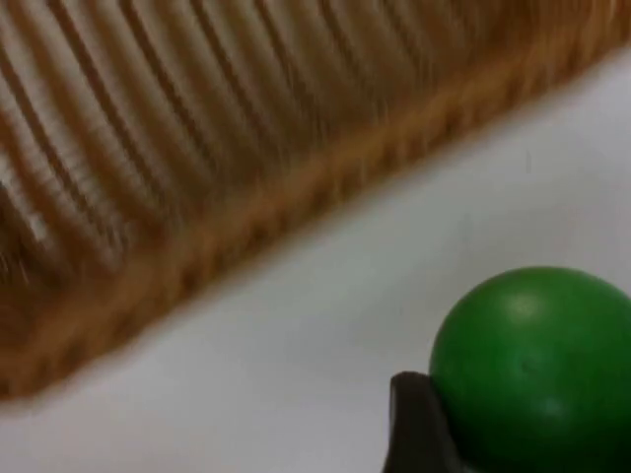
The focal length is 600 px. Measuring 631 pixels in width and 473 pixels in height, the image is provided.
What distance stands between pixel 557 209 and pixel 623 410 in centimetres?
30.5

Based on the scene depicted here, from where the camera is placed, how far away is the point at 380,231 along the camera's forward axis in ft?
1.240

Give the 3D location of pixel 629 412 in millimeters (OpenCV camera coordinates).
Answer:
(52, 26, 99)

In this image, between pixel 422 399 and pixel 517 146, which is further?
pixel 517 146

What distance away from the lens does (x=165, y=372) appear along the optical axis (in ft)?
1.172

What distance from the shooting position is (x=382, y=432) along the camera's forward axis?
0.350 m

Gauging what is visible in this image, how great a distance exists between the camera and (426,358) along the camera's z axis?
0.359 meters

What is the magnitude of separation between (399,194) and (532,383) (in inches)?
11.39

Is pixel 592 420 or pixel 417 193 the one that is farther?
pixel 417 193

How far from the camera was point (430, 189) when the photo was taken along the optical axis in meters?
0.384

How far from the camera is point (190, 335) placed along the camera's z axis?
362mm

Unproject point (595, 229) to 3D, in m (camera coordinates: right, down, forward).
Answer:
(0.175, -0.015, 0.378)

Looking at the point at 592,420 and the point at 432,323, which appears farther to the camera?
the point at 432,323

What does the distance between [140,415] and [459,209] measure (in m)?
0.230

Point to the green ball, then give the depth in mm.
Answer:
(537, 366), 101 mm

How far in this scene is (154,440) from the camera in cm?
34.8

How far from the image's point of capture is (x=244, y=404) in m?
0.353
